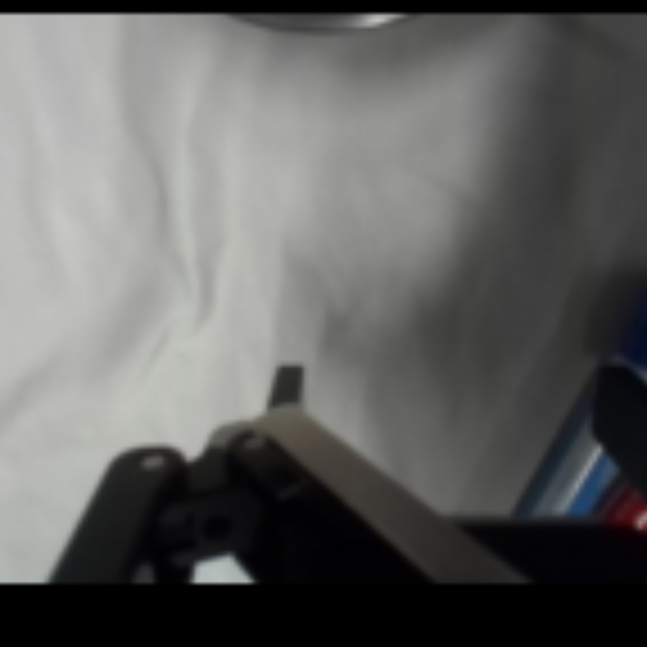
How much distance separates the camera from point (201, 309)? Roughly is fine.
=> 8 in
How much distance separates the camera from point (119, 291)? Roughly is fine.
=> 8 in
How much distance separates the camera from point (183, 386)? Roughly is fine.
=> 8 in
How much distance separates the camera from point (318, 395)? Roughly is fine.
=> 8 in
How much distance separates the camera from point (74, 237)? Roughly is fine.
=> 8 in
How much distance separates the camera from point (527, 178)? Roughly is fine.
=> 7 in
